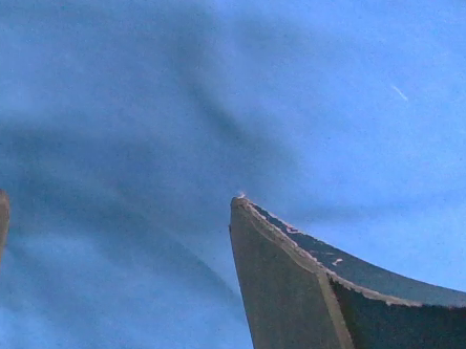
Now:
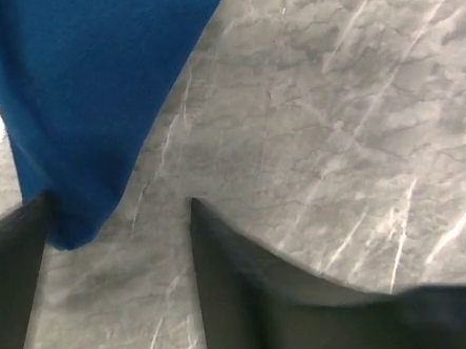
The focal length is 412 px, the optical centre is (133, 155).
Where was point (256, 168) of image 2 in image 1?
out of view
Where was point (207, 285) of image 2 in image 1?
on the gripper
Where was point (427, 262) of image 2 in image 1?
out of view
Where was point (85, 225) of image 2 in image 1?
out of view
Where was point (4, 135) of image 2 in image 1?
out of view
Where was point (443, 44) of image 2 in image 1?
out of view
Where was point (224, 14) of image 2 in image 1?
out of view
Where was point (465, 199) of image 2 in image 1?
out of view
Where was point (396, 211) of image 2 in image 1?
out of view
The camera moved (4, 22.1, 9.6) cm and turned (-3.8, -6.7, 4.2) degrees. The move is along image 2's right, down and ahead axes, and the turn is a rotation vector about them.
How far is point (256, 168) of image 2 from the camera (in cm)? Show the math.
Same point in image 1: out of view, so can't triangulate
Depth ≈ 17.3 cm
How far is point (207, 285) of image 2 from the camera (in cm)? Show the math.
Same point in image 1: it moves with the camera, so can't triangulate
Depth ≈ 11.3 cm
